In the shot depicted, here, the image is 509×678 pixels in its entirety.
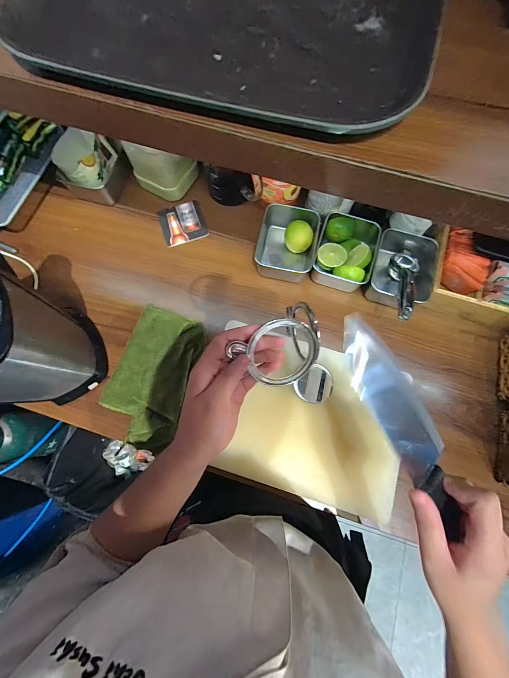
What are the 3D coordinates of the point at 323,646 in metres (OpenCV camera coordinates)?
(0.050, 0.225, 0.202)

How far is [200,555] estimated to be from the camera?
0.235 meters

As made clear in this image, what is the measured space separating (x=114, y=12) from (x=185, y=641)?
48.6 cm

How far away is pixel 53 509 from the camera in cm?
83.5

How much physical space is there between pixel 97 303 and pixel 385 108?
0.537 m

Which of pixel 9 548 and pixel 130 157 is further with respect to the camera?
pixel 9 548

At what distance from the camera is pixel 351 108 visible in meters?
0.214

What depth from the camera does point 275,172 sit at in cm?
23.0

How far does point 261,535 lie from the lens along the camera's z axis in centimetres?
29.2

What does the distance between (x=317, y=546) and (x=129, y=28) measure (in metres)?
0.531

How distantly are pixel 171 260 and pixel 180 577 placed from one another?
50.2cm

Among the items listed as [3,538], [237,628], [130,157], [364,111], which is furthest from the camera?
[3,538]

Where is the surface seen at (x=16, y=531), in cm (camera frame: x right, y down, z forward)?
(-63.6, 51.3, 73.5)

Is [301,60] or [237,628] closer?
[237,628]

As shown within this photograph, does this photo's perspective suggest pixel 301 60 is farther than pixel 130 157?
No

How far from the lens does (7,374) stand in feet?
1.039

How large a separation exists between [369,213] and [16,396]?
0.672m

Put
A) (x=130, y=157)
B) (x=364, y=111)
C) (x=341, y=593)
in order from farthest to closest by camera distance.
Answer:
(x=130, y=157), (x=341, y=593), (x=364, y=111)

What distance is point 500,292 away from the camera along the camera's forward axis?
1.468ft

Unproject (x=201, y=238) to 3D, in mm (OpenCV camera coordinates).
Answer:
(-111, -210, 574)

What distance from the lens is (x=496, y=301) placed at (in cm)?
46.1

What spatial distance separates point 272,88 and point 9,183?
594 millimetres

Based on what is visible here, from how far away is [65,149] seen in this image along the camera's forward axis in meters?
0.539
